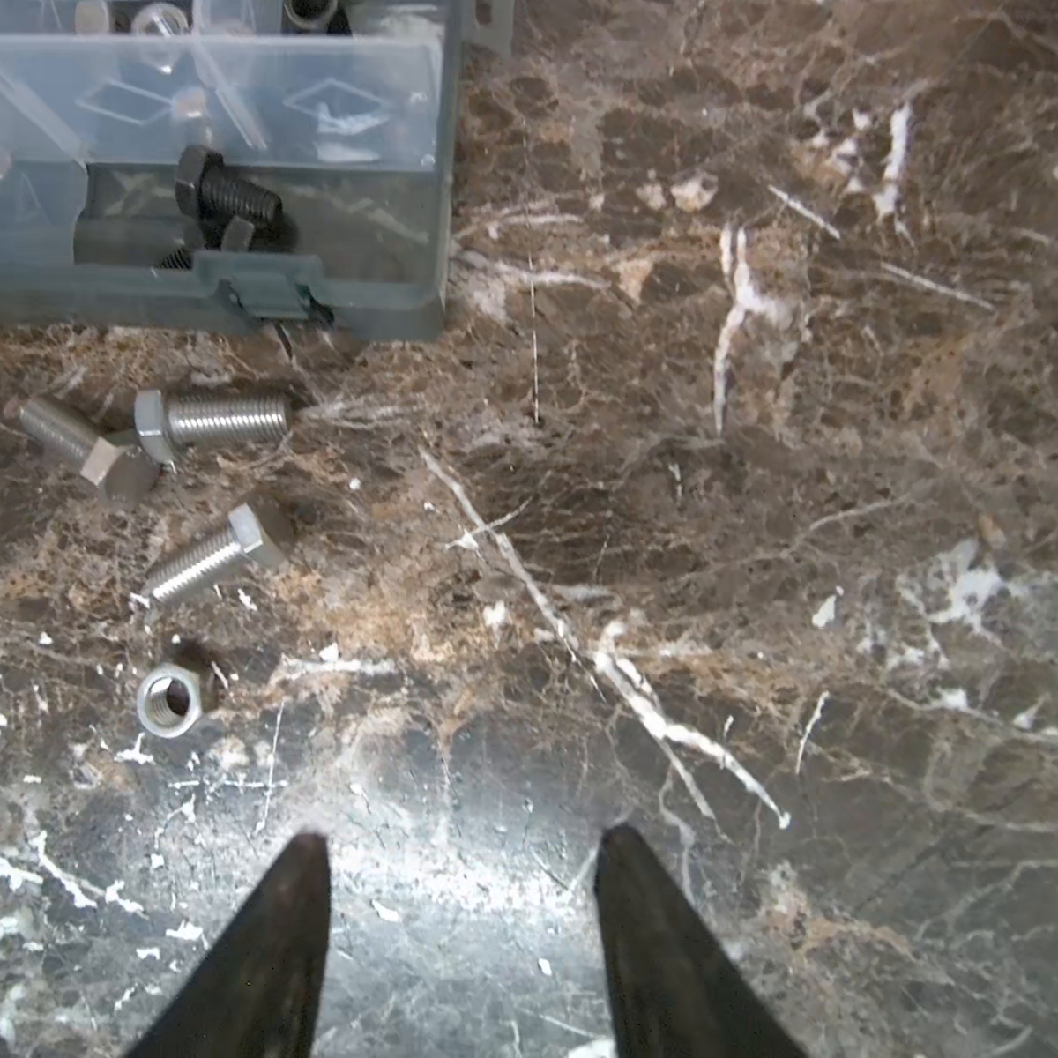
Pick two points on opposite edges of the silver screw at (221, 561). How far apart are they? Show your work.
True size ≈ 5.7 cm
Endpoints: (153, 607), (286, 518)
Size in the image = √((286 - 153)² + (607 - 518)²) = 160 px
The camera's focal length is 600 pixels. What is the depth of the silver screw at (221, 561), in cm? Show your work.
Distance from the camera = focal length · true size / size in the image = 600 · 5.7 / 160 = 21.4 cm
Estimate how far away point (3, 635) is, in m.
0.23
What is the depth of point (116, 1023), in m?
0.21
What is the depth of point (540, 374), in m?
0.22
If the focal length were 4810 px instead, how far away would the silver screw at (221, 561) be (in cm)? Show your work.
Distance from the camera = focal length · true size / size in the image = 4810 · 5.7 / 160 = 171.4 cm
